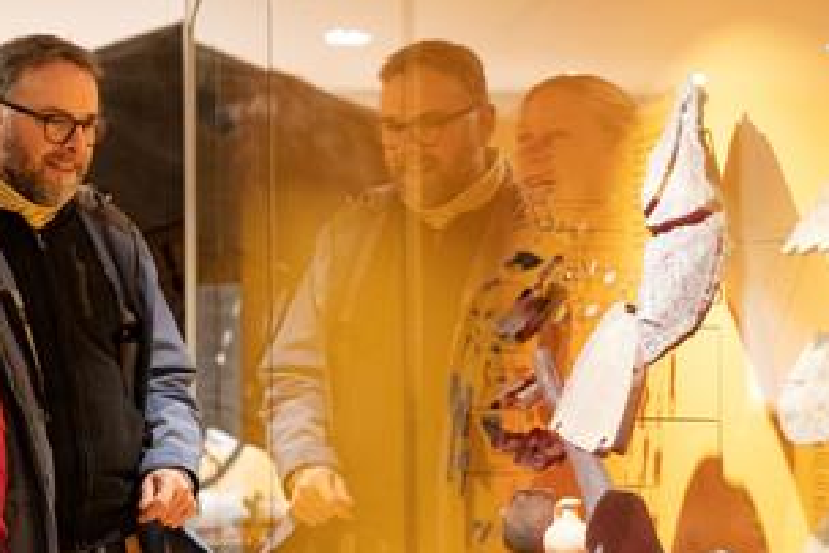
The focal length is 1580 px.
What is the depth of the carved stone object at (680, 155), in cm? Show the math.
Endpoints: (685, 81), (697, 221)
Real span ≈ 9.8 cm
Span in the image = √((697 - 685)² + (221 - 81)²) = 141 px
Distance = focal length × real span / span in the image = 1580 × 9.8 / 141 = 109.8 cm
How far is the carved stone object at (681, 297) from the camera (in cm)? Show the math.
Endpoints: (680, 222), (661, 359)
Real span ≈ 9.6 cm
Span in the image = √((680 - 661)² + (359 - 222)²) = 138 px
Distance = focal length × real span / span in the image = 1580 × 9.6 / 138 = 109.9 cm
